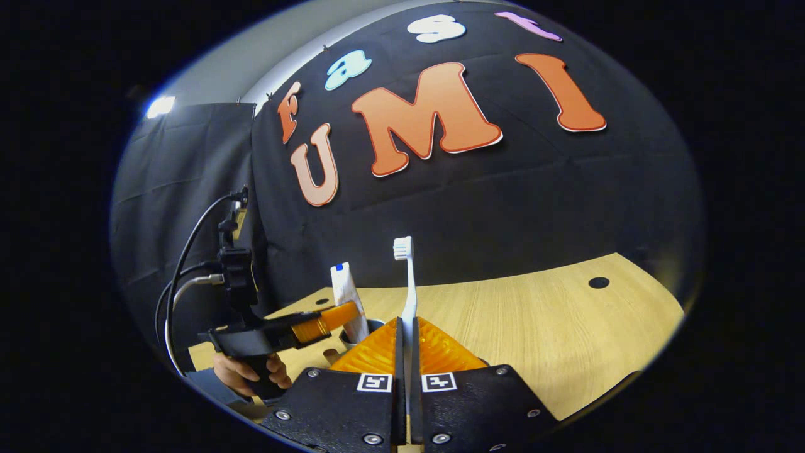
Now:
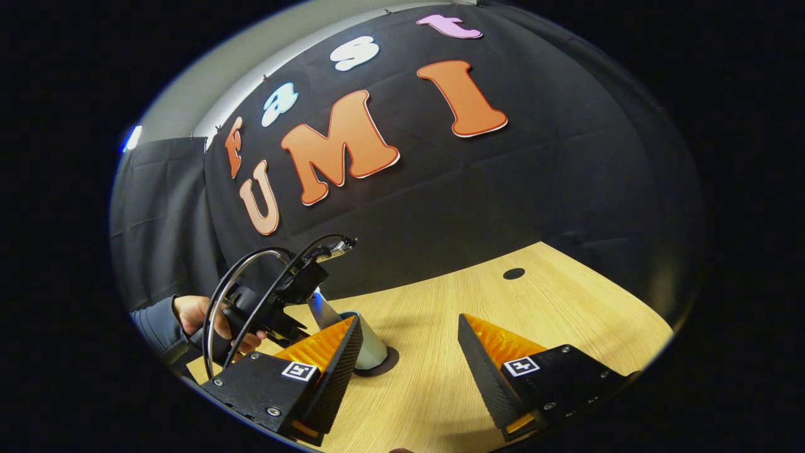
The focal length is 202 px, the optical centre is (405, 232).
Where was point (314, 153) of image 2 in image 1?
[395, 118]
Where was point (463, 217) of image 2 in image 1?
[557, 215]
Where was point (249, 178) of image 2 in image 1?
[305, 143]
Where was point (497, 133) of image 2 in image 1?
[597, 134]
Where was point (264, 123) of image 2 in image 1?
[328, 87]
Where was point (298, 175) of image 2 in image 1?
[371, 142]
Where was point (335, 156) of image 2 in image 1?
[422, 125]
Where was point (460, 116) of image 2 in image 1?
[564, 109]
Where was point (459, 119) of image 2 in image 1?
[563, 112]
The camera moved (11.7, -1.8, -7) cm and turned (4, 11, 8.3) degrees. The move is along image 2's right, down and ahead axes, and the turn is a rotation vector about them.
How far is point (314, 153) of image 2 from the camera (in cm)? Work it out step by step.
Same point in image 1: (395, 118)
Lens distortion: too large to triangulate
Estimated depth ≈ 53.1 cm
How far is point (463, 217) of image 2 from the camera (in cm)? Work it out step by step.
Same point in image 1: (557, 215)
Lens distortion: too large to triangulate
Estimated depth ≈ 49.8 cm
